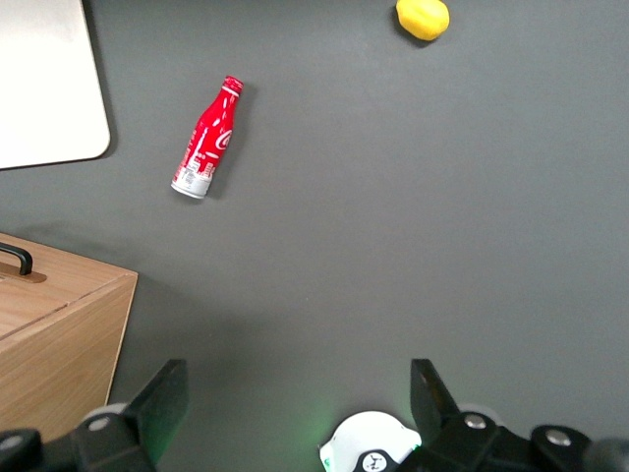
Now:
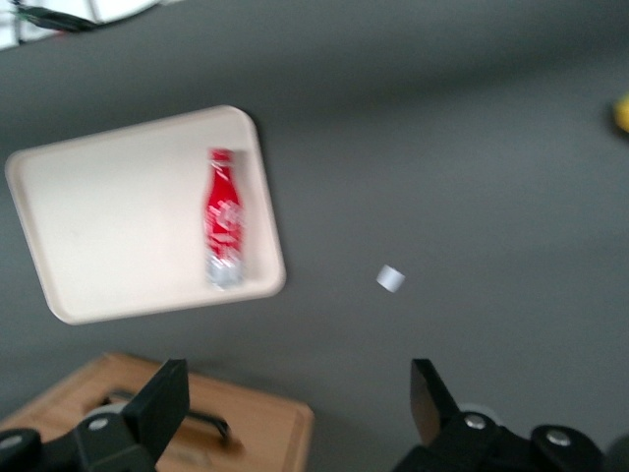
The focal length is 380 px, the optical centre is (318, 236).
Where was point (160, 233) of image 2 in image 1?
out of view
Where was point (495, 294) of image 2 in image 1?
[305, 170]
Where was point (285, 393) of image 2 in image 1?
[115, 259]
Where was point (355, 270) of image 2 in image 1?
[179, 142]
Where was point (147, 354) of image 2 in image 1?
out of view
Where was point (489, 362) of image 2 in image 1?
[301, 233]
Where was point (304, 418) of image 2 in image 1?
[128, 277]
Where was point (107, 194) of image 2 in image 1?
out of view
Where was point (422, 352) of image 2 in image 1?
[240, 222]
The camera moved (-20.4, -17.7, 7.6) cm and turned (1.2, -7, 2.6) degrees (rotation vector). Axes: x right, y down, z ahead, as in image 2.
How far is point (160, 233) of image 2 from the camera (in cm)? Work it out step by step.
Same point in image 1: out of view, so can't triangulate
Estimated depth ≈ 56.1 cm
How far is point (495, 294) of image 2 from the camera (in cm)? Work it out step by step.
Same point in image 1: (305, 170)
Lens distortion: small
Without the rotation = (305, 170) rotated by (-1.2, 7, -2.6) degrees = (349, 178)
Shift in x = 349 − 495 = -146 px
Pixels from centre = 349 − 318 = 31 px
Depth = (focal length × move right − pixels from centre × move ahead) / shift = (380 × (-20.4) − 31 × 7.6) / (-146) = (-7752 − 235.6) / (-146) = -7987.6 / (-146) = 54.7 cm
